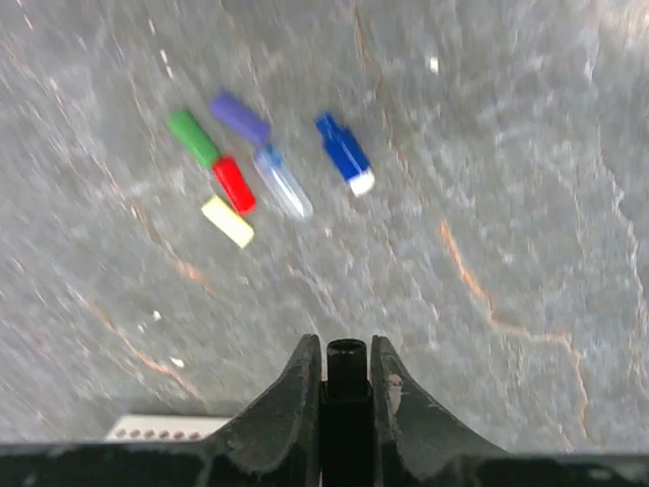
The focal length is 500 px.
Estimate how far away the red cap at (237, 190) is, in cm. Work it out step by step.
Actual span ≈ 3.2 cm
Edge pixels: (219, 158), (249, 211)
Apparent span = √((249 - 219)² + (211 - 158)²) = 61 px
Distance = focal length · actual span / apparent span = 500 · 3.2 / 61 = 26.2 cm
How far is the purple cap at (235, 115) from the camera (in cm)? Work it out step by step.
Actual span ≈ 3.3 cm
Edge pixels: (213, 99), (268, 140)
Apparent span = √((268 - 213)² + (140 - 99)²) = 69 px
Distance = focal length · actual span / apparent span = 500 · 3.3 / 69 = 23.9 cm
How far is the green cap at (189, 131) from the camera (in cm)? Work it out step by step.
Actual span ≈ 3.0 cm
Edge pixels: (174, 114), (215, 161)
Apparent span = √((215 - 174)² + (161 - 114)²) = 62 px
Distance = focal length · actual span / apparent span = 500 · 3.0 / 62 = 24.2 cm
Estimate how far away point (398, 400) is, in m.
0.093
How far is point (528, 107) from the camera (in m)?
0.223
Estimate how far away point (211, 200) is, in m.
0.291
